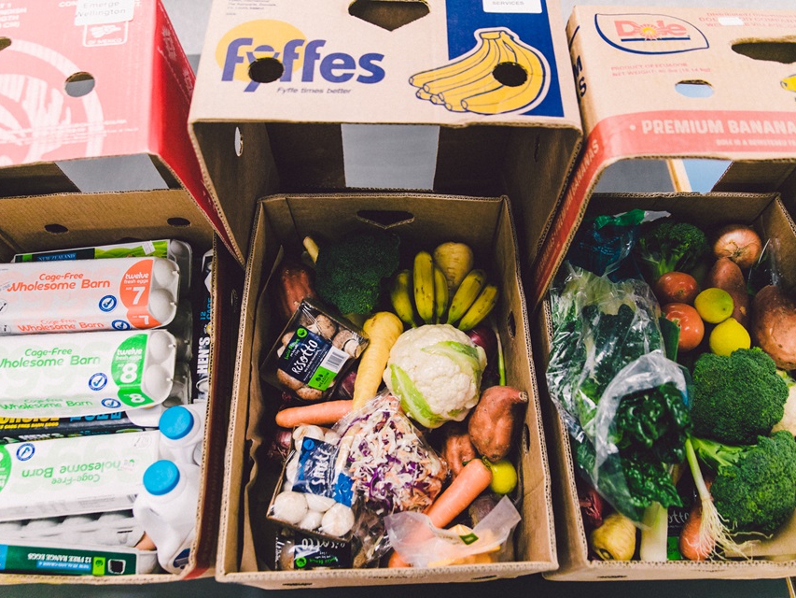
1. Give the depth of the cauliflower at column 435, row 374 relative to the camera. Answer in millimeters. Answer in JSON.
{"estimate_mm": 797}
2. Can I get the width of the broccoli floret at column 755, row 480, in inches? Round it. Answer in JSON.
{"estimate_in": 5}
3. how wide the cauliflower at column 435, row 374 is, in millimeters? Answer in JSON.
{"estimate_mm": 131}
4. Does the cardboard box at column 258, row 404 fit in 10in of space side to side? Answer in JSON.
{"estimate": false}
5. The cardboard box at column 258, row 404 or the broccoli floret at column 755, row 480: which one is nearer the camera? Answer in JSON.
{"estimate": "broccoli floret"}
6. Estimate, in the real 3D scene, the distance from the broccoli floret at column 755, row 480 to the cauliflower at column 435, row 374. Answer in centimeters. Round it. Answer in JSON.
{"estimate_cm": 38}
